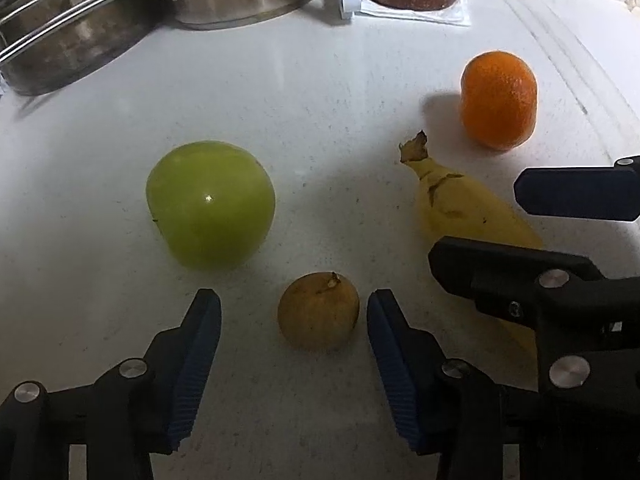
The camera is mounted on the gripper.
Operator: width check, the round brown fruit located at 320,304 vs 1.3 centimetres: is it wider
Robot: Yes
